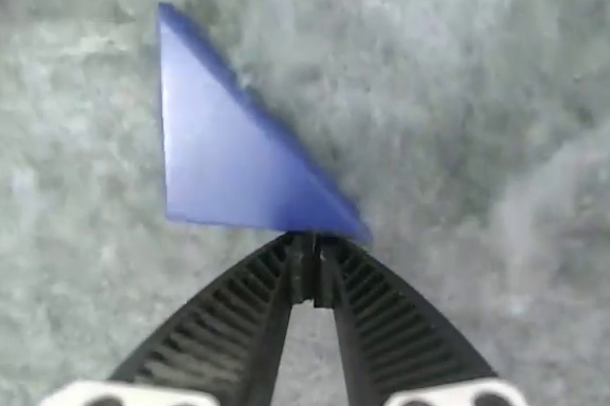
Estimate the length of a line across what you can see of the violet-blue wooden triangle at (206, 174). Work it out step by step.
True size ~ 3.6 cm
Edges: (166, 211), (273, 115)
Size in pixels = sqrt((273 - 166)**2 + (211 - 115)**2) = 144 px
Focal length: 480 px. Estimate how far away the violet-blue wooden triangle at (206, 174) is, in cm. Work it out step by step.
Depth = focal length * true size / size in pixels = 480 * 3.6 / 144 = 12.0 cm
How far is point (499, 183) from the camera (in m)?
0.122
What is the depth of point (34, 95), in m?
0.114
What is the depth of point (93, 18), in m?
0.108
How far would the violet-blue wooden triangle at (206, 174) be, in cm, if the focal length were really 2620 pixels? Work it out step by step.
Depth = focal length * true size / size in pixels = 2620 * 3.6 / 144 = 65.5 cm
